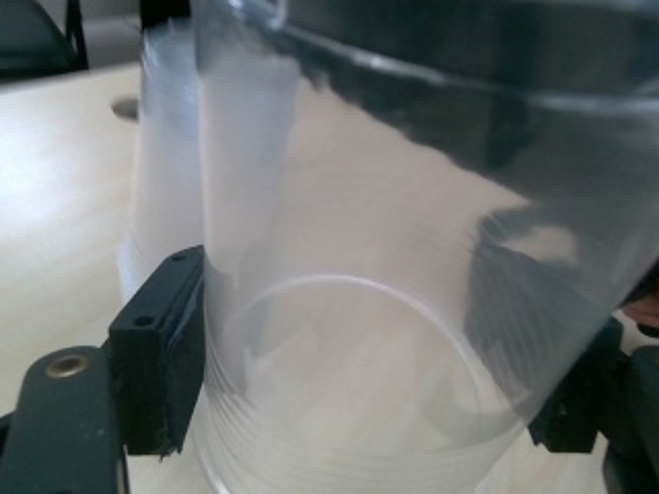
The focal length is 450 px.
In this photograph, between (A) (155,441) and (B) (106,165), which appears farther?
(B) (106,165)

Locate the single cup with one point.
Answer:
(439, 309)

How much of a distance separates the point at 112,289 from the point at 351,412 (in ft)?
0.823

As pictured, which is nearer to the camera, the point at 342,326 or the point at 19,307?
the point at 342,326

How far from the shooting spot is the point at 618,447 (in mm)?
71

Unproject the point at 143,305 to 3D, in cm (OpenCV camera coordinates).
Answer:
(-3.2, 1.0, 7.4)

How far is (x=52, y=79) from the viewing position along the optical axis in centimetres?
97.5

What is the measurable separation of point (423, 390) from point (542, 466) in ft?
0.844

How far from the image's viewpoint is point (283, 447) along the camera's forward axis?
0.083 m

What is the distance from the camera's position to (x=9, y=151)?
1.132 ft

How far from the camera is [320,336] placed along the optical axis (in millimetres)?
74

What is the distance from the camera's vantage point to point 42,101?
15.95 inches

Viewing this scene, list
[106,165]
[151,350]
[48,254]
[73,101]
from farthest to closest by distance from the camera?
[73,101] > [106,165] > [48,254] > [151,350]

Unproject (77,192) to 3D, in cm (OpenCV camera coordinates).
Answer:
(-19.6, -4.2, 33.4)

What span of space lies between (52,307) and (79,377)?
0.240 meters

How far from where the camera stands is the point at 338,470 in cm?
8.1

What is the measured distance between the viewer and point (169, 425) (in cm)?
7.2

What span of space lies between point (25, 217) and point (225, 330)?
0.298 meters
